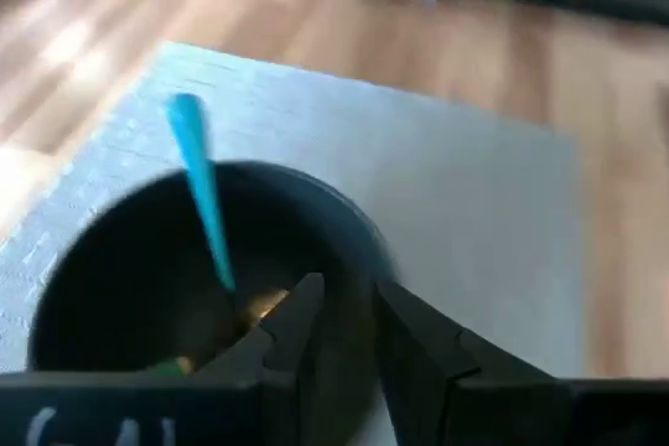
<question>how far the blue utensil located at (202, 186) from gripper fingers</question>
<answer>Roughly 11.0 centimetres.</answer>
